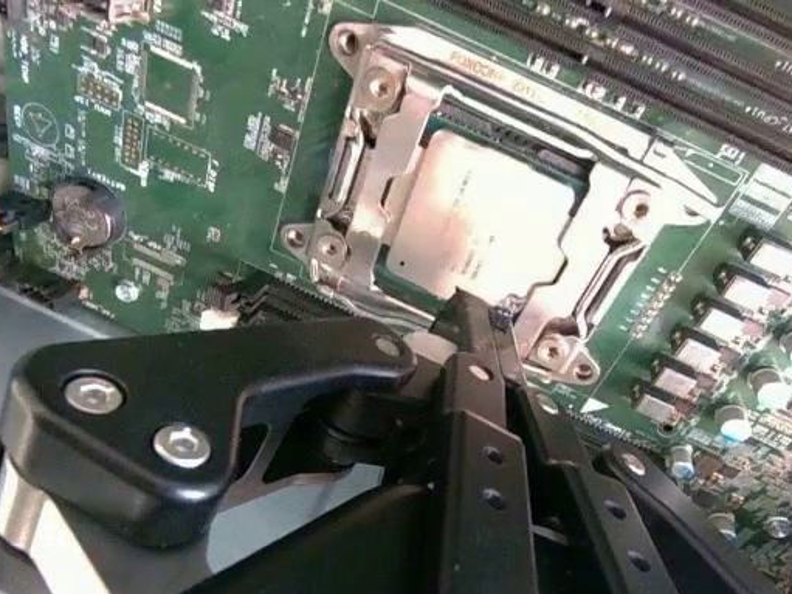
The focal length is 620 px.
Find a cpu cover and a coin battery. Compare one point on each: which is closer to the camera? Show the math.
Cpu cover: at (383, 110), depth ≈ 15.2 cm
Coin battery: at (84, 216), depth ≈ 18.9 cm
Comparison: 15.2 < 18.9
Answer: cpu cover
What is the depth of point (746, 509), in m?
0.197
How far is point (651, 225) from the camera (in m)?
0.151
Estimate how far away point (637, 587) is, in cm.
7.7
